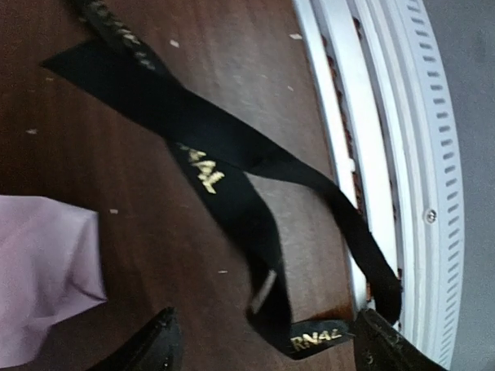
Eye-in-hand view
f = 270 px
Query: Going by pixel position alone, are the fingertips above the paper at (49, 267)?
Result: no
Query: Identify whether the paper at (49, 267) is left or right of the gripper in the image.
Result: left
